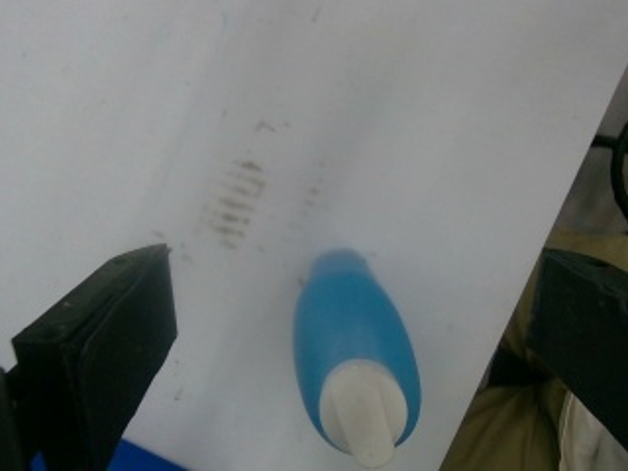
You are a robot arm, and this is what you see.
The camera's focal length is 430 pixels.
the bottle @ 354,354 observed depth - 17.3cm
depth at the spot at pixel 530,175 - 33.6cm
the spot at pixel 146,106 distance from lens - 34.7cm
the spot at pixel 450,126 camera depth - 33.8cm
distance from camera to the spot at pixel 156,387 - 35.4cm
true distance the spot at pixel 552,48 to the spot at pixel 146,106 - 32.6cm
